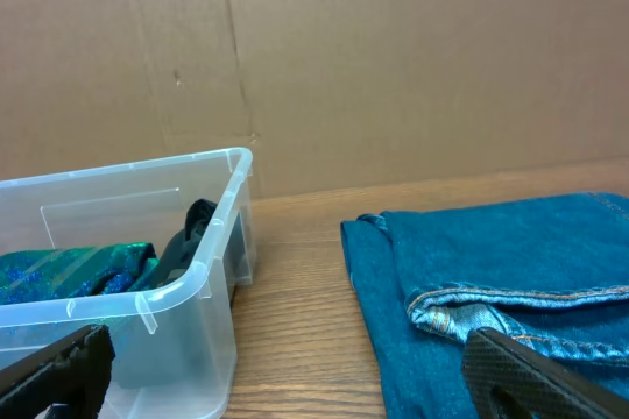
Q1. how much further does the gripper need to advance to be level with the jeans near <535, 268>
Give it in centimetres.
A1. 19 cm.

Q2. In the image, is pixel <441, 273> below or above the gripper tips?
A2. Above.

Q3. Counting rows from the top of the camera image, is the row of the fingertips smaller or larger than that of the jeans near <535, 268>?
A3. Larger.

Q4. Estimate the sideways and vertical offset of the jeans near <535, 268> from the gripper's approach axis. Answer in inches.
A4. 8 in right, 4 in down.

